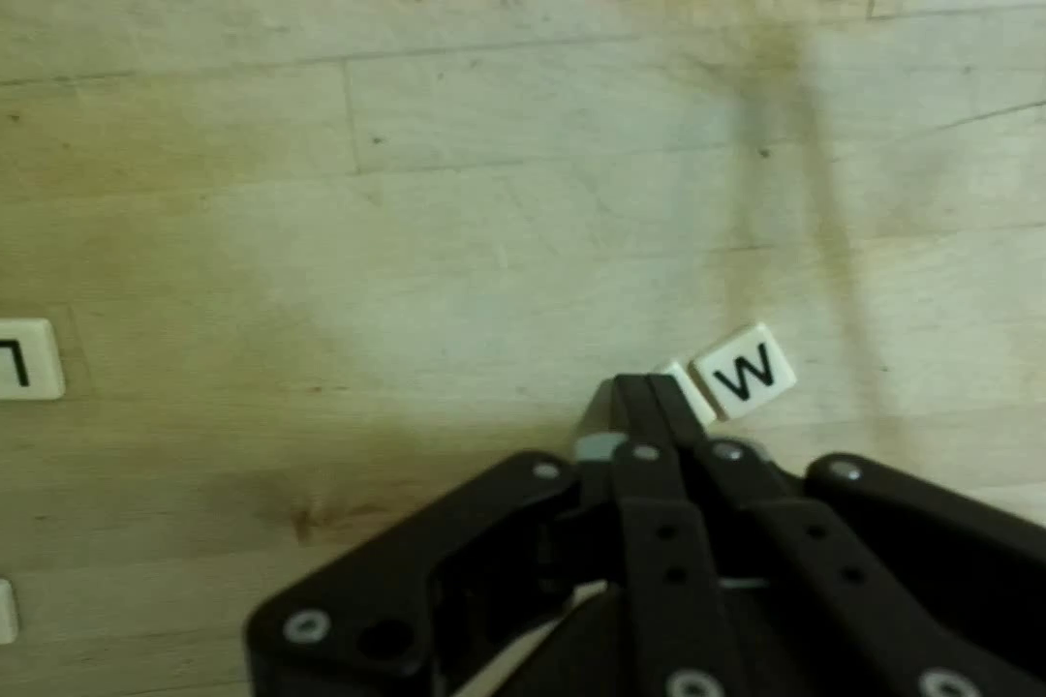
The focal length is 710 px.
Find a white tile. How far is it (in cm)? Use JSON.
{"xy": [10, 349], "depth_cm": 16.0}
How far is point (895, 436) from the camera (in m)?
0.183
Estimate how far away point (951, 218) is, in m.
0.164
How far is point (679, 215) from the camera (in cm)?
16.0
